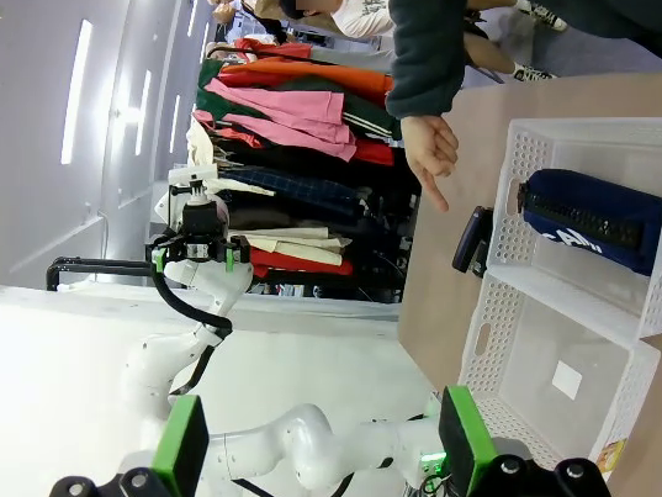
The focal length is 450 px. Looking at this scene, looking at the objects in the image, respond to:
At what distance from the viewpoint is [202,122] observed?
75.19 inches

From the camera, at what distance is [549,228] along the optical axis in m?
0.492

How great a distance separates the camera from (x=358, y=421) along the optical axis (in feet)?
7.117

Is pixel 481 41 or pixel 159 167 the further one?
pixel 159 167

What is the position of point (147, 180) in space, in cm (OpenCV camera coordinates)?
(-231.1, -87.9, 528.5)

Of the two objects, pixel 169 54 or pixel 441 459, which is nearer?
pixel 441 459

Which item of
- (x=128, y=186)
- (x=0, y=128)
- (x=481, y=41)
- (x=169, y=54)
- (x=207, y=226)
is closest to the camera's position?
(x=207, y=226)

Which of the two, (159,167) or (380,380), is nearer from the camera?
(380,380)

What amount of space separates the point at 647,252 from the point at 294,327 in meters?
1.799

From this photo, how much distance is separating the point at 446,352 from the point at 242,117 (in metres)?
1.368

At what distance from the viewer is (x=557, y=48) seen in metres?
1.701

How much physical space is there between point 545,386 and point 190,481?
56.4 centimetres

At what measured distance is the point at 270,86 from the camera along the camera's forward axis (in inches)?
73.07

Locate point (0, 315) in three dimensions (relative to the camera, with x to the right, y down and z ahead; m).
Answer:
(-1.559, 0.293, 1.684)

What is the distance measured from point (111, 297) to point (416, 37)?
1971mm

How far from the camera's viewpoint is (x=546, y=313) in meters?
0.569

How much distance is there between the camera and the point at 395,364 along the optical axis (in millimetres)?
2136

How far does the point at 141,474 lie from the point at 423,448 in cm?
99.4

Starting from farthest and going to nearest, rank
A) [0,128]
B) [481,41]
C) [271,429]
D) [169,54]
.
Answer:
[169,54] > [0,128] > [481,41] > [271,429]

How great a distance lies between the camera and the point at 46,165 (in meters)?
2.611

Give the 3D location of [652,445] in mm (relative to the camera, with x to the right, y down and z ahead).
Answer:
(344, 202, 351)

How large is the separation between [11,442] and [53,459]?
0.263 meters

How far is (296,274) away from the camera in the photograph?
2.240m
